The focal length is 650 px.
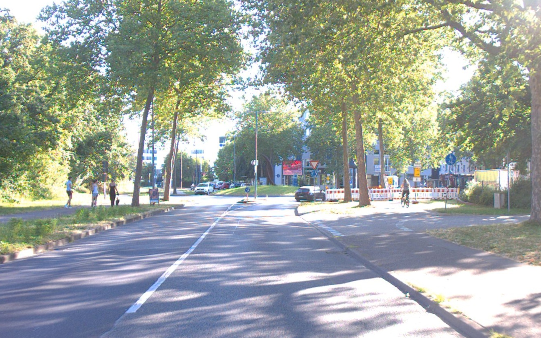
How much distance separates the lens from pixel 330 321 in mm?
7250

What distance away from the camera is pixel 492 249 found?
14764 mm

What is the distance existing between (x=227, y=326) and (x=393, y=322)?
1.90 m

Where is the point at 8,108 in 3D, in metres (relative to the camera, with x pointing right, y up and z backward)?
(-17.75, 3.88, -44.50)

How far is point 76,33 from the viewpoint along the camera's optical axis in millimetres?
35645

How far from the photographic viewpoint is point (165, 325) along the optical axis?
6768 mm

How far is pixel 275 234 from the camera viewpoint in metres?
20.0

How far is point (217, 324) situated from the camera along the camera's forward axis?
22.9 ft

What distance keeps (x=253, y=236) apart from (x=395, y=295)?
10.0 metres

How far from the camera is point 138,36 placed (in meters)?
35.5

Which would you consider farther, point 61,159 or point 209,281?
point 61,159

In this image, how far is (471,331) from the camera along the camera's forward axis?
23.4ft

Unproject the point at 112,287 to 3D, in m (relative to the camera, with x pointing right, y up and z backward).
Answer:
(-2.29, -1.63, -9.44)

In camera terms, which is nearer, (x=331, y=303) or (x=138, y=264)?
(x=331, y=303)

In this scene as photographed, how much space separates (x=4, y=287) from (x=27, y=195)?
133ft

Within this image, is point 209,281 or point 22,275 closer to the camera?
point 209,281

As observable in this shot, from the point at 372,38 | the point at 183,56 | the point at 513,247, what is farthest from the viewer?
the point at 183,56

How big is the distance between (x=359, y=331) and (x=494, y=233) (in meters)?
11.9

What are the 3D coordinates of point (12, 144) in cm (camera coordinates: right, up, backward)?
(-1710, 158, -4340)

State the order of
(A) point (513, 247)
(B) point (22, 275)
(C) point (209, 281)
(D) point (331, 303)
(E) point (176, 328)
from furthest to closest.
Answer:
(A) point (513, 247) > (B) point (22, 275) > (C) point (209, 281) > (D) point (331, 303) > (E) point (176, 328)

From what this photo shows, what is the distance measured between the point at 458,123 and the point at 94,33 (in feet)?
71.5

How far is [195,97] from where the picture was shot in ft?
154

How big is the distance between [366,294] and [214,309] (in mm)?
2424
